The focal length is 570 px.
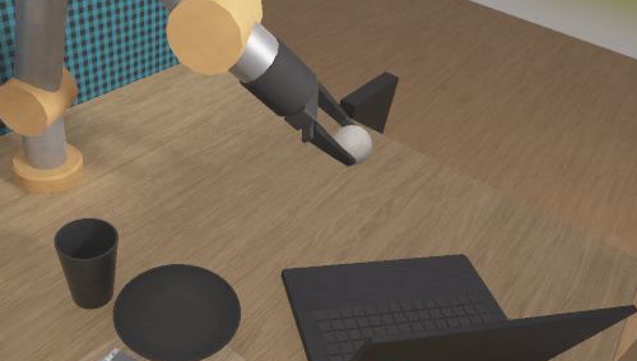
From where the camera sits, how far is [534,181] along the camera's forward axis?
2.724 meters

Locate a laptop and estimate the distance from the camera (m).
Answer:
(422, 302), 0.849 m

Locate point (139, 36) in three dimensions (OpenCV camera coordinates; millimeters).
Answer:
(-377, -302, 1187)

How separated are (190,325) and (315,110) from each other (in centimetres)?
32.9

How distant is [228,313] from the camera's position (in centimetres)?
75.8

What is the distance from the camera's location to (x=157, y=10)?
1199 mm

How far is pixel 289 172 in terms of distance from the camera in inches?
42.08

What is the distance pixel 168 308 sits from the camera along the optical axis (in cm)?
76.3

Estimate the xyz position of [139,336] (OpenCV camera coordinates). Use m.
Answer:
(-0.232, 0.201, 0.714)

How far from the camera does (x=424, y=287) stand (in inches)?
34.50

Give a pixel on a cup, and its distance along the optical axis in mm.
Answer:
(93,272), 693 mm

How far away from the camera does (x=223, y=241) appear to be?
0.892m

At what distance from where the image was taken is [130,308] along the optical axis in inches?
29.01
